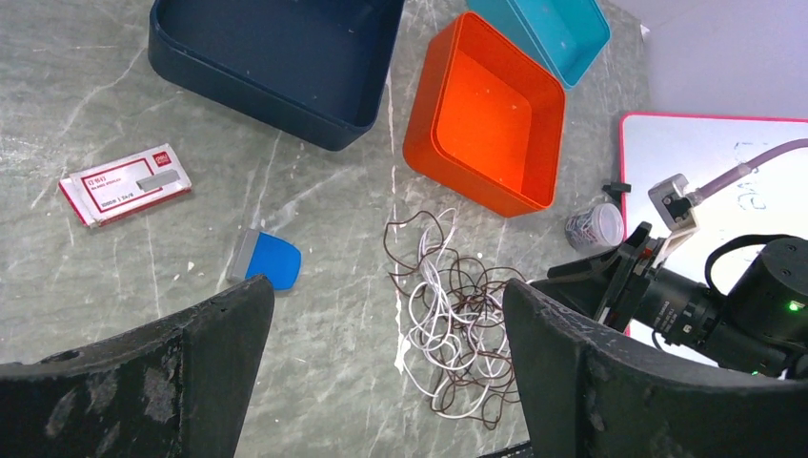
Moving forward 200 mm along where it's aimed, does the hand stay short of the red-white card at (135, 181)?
No.
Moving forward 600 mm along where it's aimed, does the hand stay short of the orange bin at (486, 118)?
No.
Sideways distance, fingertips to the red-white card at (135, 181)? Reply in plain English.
191 mm left, roughly.
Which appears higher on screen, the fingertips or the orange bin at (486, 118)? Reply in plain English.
In the image, the orange bin at (486, 118) appears higher than the fingertips.
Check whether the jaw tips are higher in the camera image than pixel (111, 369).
Yes.
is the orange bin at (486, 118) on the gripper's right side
Yes.
